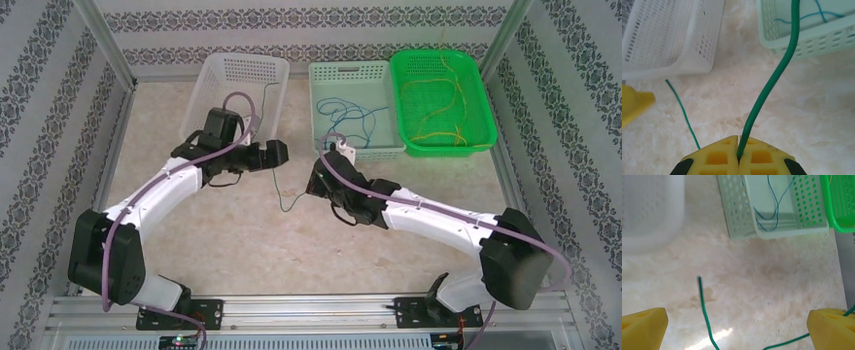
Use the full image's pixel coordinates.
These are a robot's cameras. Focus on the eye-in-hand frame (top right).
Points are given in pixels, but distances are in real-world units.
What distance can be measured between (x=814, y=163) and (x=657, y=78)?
44.4 centimetres

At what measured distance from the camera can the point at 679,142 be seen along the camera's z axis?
1.047 ft

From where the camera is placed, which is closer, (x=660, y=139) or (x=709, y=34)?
(x=709, y=34)

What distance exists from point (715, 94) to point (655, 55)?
234 mm

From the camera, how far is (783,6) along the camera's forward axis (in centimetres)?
26.4

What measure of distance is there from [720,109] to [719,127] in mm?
35

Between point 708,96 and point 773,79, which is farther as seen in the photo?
point 708,96

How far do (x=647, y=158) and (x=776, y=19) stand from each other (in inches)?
17.26

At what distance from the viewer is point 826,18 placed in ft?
0.722

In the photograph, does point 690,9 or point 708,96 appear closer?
point 708,96

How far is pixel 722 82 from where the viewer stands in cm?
29.8

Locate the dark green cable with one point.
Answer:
[776, 78]

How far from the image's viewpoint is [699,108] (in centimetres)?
31.3

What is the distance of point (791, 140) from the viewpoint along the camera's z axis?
0.676 feet

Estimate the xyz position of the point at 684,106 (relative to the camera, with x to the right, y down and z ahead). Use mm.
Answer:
(-129, 40, 340)

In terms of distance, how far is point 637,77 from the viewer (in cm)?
27.0

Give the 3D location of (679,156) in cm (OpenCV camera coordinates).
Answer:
(-12.7, 14.7, 30.7)

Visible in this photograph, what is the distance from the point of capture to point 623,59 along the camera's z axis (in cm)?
34.2
